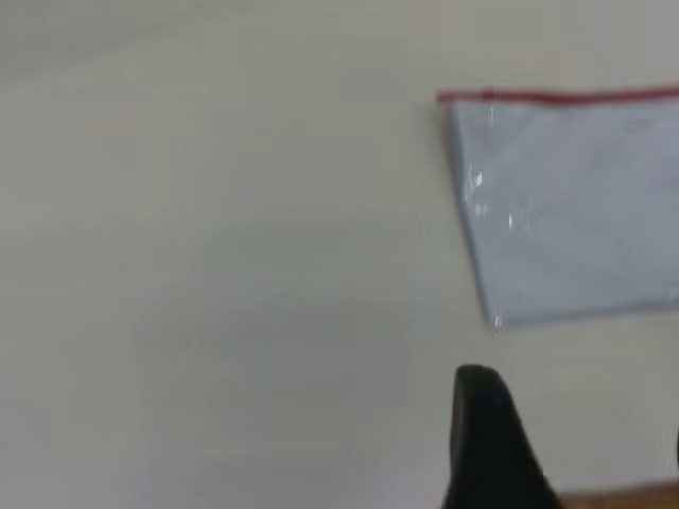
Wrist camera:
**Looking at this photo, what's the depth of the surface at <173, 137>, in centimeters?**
Approx. 48.3 cm

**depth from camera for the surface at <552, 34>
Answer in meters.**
Approx. 0.516 m

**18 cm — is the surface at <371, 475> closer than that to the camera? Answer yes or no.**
No

